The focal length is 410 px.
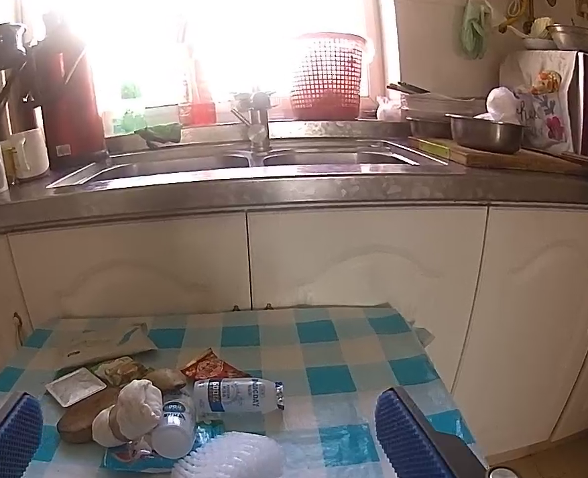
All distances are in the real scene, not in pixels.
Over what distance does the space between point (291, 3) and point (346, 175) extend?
79.3cm

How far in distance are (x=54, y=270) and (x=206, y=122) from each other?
2.112 ft

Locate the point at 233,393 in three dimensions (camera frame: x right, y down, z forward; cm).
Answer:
(-5.9, 16.0, 40.3)

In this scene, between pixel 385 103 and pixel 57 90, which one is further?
pixel 385 103

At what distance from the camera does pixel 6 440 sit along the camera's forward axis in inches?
2.82

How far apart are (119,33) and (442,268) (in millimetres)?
1076

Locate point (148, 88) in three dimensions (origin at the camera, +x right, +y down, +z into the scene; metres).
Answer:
(-0.397, -0.440, 1.078)

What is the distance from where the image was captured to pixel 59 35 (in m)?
0.775

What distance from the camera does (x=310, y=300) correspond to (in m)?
0.663

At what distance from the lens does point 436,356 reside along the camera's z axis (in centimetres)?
73.0

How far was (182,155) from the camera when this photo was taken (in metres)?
0.991

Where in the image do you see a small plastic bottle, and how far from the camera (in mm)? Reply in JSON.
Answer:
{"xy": [240, 396], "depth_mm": 402}

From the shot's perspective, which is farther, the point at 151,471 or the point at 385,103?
the point at 385,103

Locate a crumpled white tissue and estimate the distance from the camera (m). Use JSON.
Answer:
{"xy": [136, 405], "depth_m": 0.307}

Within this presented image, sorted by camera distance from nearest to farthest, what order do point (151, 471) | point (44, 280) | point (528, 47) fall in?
point (151, 471) < point (44, 280) < point (528, 47)

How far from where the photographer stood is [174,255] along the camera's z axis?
61.3cm

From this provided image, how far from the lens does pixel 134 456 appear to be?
12.98 inches

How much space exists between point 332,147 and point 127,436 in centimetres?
86.3

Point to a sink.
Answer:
(243,163)

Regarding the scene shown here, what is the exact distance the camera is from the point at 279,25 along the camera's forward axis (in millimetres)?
1103
